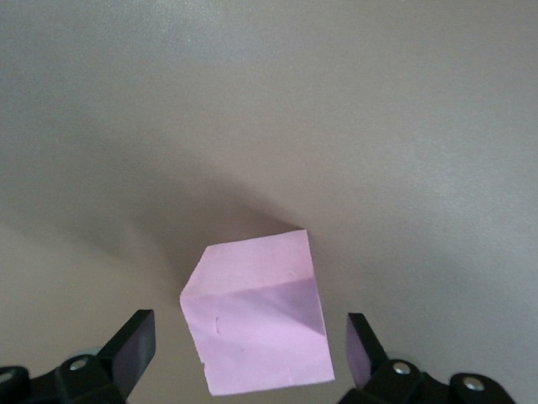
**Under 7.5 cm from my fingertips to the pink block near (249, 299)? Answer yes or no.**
Yes

